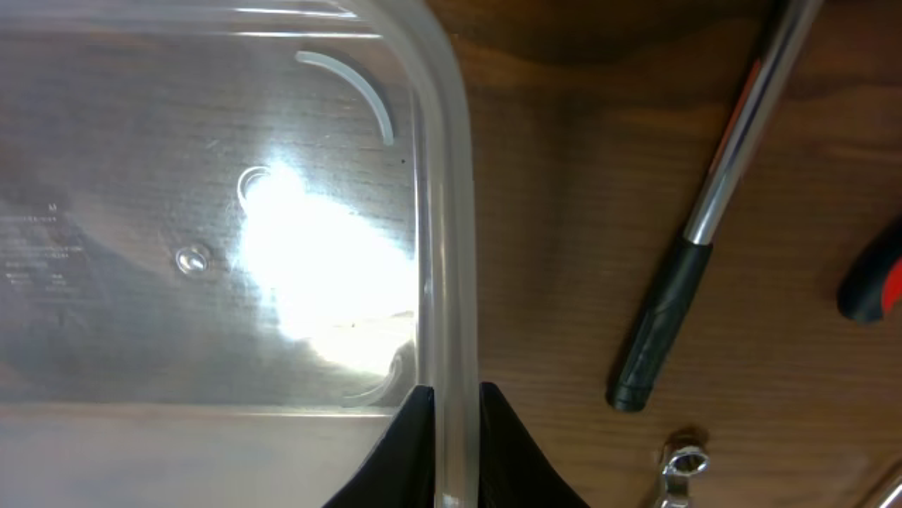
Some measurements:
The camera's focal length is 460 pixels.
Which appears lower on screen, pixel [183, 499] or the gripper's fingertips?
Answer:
pixel [183, 499]
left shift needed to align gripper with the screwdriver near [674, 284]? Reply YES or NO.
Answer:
NO
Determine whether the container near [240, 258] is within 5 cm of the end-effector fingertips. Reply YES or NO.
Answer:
NO
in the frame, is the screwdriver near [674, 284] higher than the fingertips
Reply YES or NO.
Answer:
YES
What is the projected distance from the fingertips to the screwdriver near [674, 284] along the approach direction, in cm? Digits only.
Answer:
7
